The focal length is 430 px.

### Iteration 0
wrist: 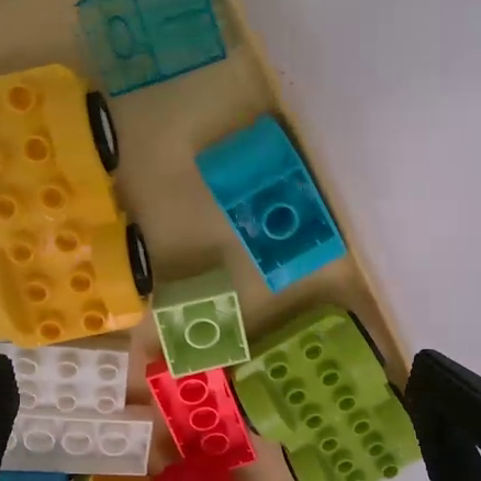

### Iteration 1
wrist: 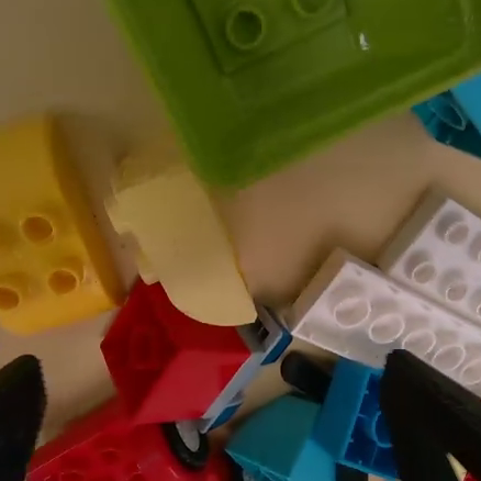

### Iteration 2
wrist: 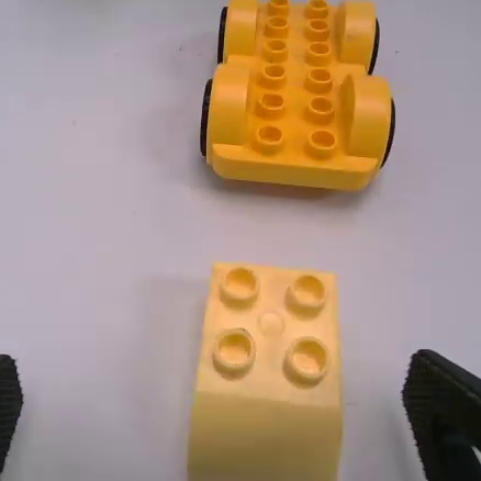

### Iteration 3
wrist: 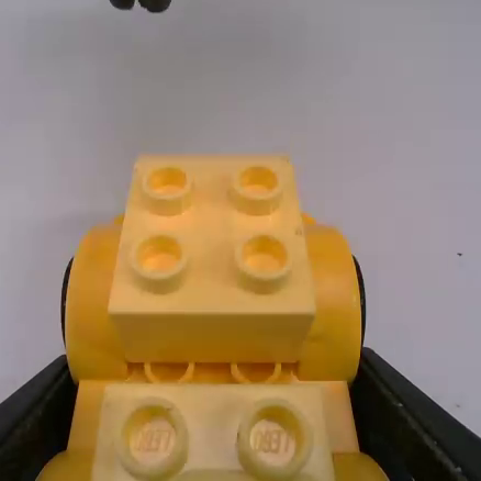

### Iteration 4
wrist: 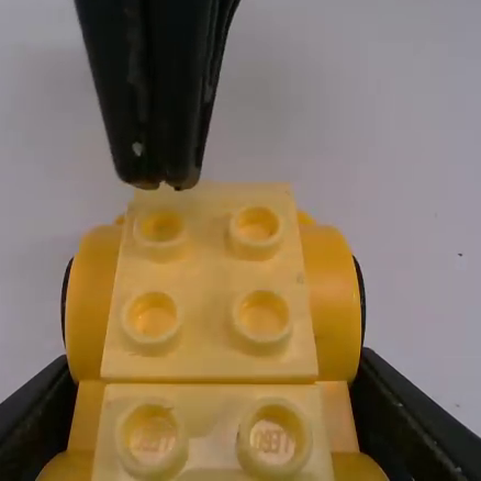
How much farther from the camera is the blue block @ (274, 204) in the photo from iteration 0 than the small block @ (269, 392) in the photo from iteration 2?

6.1 cm

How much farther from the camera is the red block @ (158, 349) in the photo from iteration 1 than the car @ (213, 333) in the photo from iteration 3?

6.9 cm

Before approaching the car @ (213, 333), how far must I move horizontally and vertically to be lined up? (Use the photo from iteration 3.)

0.0 cm to the left / 2.7 cm up

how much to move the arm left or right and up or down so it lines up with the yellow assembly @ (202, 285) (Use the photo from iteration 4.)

0.2 cm to the left / 3.2 cm up

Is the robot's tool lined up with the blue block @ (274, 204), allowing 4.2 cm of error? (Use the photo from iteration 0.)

Yep

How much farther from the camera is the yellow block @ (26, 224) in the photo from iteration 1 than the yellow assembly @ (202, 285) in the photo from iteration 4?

4.7 cm

